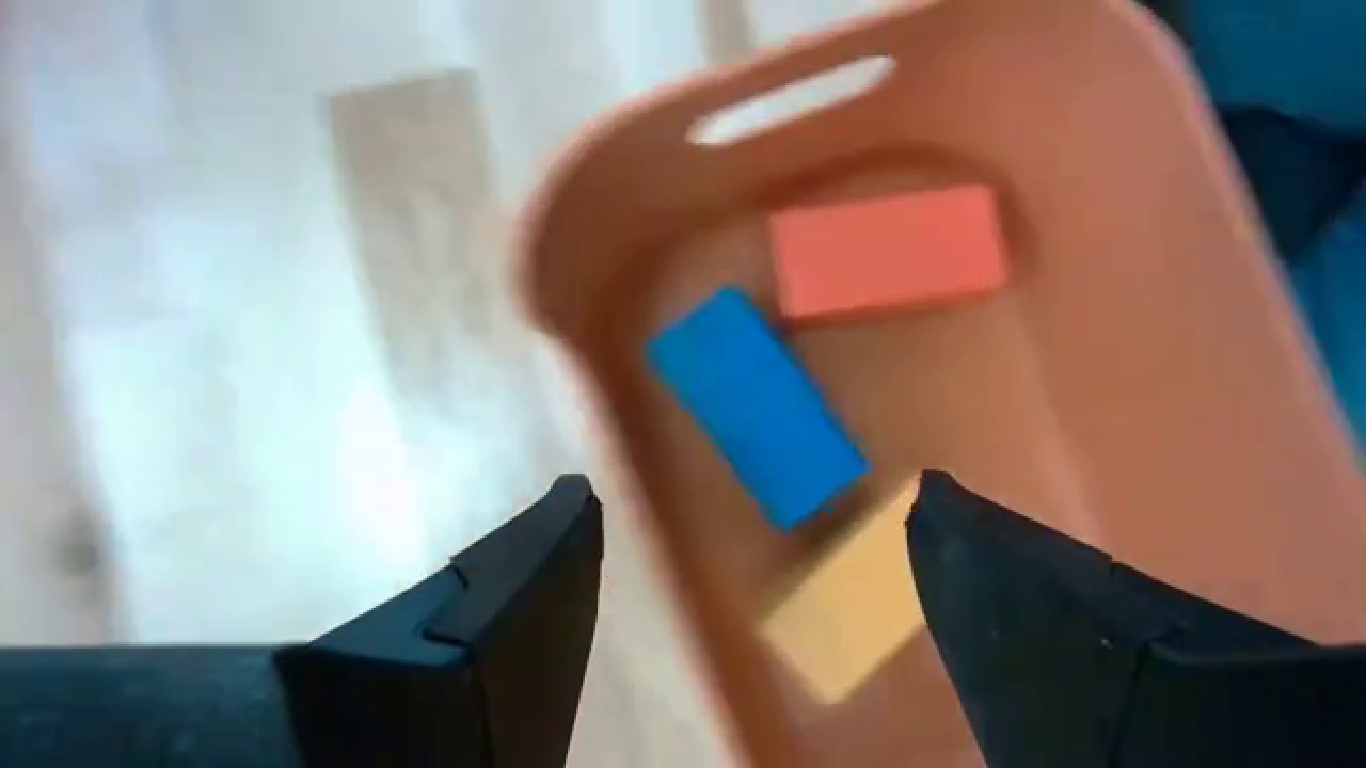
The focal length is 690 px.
From the image, the width of the salmon block at (886, 252) is estimated at 30 mm.
The orange block at (842, 609) and the blue block at (752, 406) are 57 mm apart.
A ruler laid along the blue block at (752, 406) would read about 62 mm.
The blue block at (752, 406) has a width of 30 mm.
